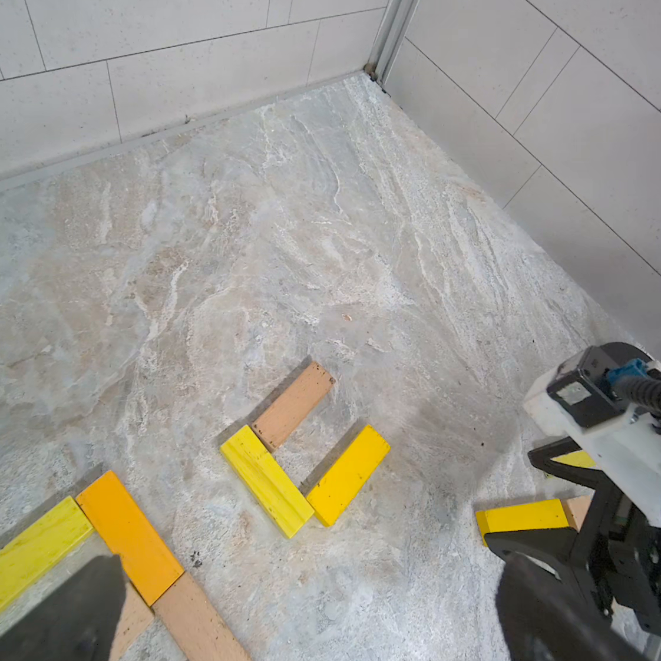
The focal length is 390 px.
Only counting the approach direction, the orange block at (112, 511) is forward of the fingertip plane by 13.9 centimeters.
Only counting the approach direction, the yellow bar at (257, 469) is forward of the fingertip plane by 18.3 centimeters.
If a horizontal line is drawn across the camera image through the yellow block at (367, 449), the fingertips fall below it.
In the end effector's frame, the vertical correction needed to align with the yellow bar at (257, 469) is 14.5 centimeters down.
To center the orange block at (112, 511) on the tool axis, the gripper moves 14.1 centimeters to the left and 14.0 centimeters down.
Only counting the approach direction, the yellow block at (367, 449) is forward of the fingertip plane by 21.4 centimeters.
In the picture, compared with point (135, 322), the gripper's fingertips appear lower.
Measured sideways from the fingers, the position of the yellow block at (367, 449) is 5.2 centimeters to the right.
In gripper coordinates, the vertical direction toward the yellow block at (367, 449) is down.
